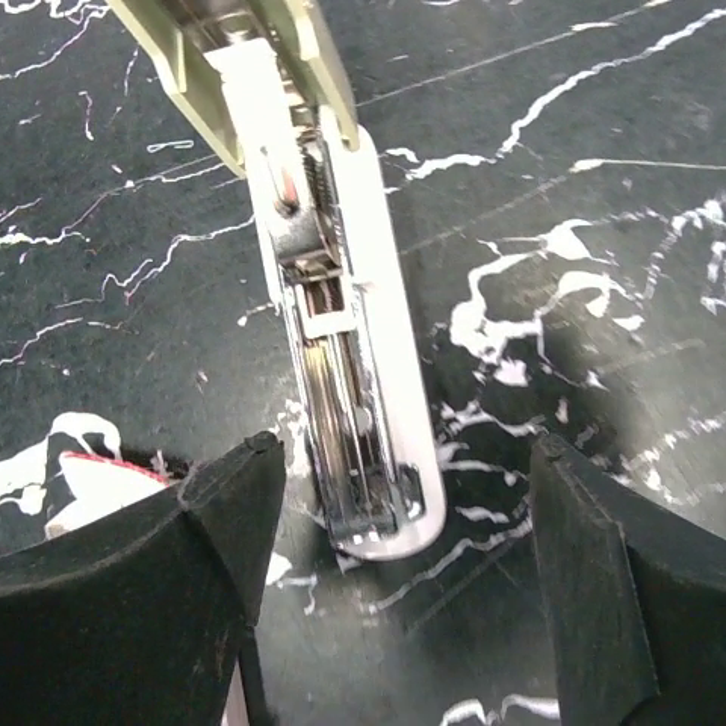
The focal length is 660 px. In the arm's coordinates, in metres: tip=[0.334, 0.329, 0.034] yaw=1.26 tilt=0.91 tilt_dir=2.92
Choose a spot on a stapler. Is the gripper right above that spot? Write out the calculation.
Stapler: pixel (250, 71)
Spot straight below the gripper: (406, 444)
Gap right in the picture ~ -0.022 m
Gap up in the picture ~ 0.071 m
Picture right, in the arm's axes = (cos(yaw), sin(yaw)) = (cos(1.26), sin(1.26)) = (0.306, 0.952)
Picture up, in the arm's axes = (-sin(yaw), cos(yaw)) = (-0.952, 0.306)
Move = gap right * picture right + gap up * picture up = -0.022 * (0.306, 0.952) + 0.071 * (-0.952, 0.306) = (-0.074, 0.001) m
New position = tip + move = (0.334, 0.329) + (-0.074, 0.001) = (0.260, 0.330) m
Length of the move = sqrt((-0.074)**2 + 0.001**2) = 0.074 m
Lined up (within 0.02 m)? 0.074 >= 0.02, so no
